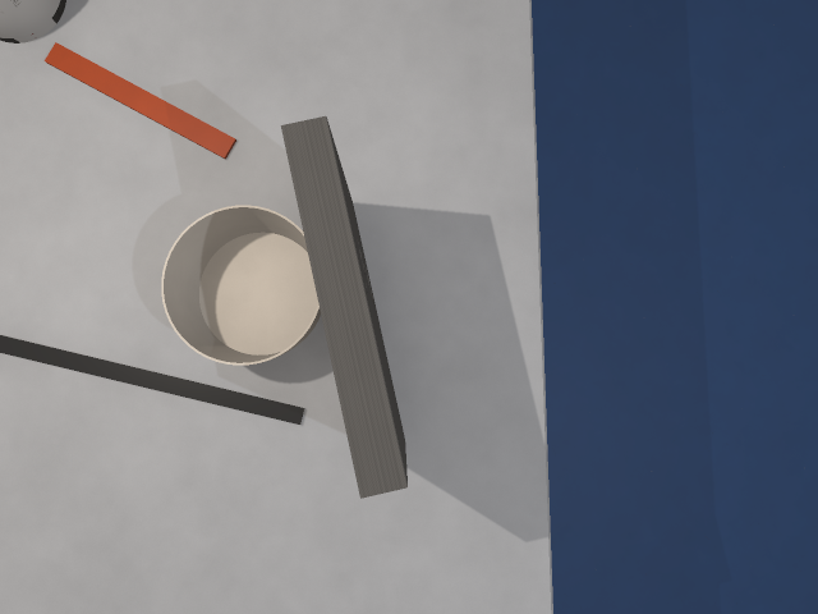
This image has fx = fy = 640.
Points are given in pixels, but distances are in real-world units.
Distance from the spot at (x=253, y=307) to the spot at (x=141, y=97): 0.18 metres
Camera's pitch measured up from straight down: 5°
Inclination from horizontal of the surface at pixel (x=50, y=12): 84°
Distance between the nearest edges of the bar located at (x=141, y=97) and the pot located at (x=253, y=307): 0.06 metres
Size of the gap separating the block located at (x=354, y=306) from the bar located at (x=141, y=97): 0.08 metres
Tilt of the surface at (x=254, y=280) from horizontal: 0°
